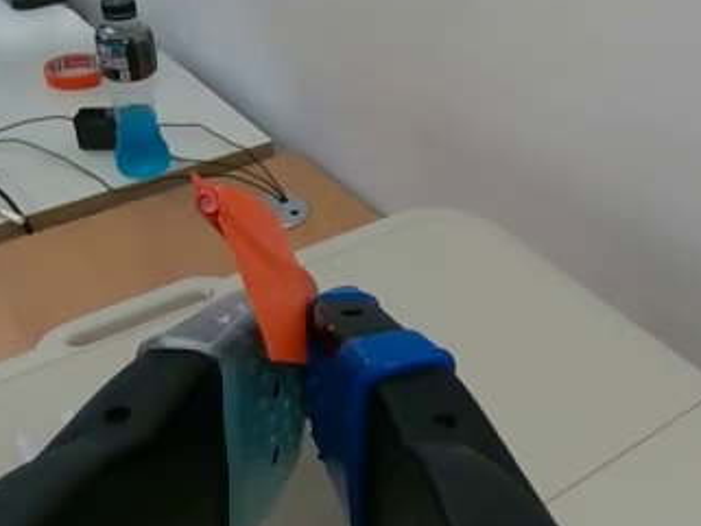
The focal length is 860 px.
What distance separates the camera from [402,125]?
972 millimetres

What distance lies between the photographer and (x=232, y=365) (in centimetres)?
10.9

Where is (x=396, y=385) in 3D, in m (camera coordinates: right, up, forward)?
(0.005, -0.014, 0.099)

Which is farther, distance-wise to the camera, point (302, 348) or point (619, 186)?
point (619, 186)

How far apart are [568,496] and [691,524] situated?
66mm

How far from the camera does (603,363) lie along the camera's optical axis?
0.54 meters

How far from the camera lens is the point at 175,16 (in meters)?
1.38

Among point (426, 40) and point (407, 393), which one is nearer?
point (407, 393)

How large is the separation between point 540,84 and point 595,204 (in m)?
0.12

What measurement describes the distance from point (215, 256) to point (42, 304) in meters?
0.20

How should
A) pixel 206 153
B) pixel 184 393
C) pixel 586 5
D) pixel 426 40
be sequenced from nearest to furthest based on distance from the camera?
pixel 184 393 → pixel 586 5 → pixel 426 40 → pixel 206 153

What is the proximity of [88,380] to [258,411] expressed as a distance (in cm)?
43.9

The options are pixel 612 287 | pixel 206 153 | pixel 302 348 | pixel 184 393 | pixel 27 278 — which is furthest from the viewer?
pixel 206 153

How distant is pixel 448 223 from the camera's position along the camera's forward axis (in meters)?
0.67

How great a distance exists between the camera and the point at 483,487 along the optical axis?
3.06 inches

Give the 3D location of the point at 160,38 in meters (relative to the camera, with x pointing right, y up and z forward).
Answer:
(-0.317, 0.375, 1.461)

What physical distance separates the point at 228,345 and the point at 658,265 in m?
0.68

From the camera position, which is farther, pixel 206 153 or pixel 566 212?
pixel 206 153

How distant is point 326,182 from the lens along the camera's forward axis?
113.3cm

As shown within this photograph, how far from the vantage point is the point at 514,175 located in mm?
844

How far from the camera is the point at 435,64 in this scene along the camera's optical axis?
887 millimetres

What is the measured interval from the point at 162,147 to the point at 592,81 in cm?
61.2

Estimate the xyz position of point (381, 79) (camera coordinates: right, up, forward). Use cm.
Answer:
(3.5, 20.6, 97.6)
